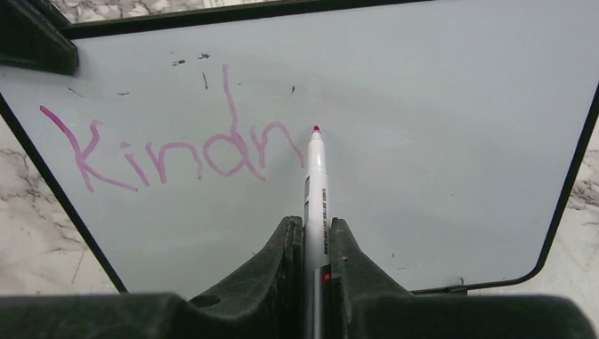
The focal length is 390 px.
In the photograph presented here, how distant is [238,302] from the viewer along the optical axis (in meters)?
0.076

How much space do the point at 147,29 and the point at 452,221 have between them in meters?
0.199

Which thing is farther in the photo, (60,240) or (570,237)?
(60,240)

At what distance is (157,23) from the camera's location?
0.174m

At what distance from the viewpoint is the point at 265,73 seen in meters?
0.186

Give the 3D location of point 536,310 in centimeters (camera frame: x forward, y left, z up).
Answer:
(3.4, -2.2, -1.3)

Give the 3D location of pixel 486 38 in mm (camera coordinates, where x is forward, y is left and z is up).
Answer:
(173, -87, 61)

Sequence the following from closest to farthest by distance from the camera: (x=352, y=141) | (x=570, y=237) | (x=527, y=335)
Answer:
(x=527, y=335) < (x=352, y=141) < (x=570, y=237)

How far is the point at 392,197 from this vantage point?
0.228 metres

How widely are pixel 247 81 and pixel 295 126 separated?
3.3 cm

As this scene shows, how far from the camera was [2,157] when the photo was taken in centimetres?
37.2

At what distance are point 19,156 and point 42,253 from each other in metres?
0.096

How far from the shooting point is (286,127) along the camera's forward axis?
0.664 feet

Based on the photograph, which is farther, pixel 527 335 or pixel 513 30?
pixel 513 30

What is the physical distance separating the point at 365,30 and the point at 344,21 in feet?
0.035

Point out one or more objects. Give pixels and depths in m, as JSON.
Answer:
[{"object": "small black-framed whiteboard", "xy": [451, 122], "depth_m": 0.199}, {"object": "white marker", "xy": [315, 184], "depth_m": 0.157}]

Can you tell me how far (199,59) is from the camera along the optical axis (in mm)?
183

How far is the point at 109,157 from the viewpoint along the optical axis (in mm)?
214
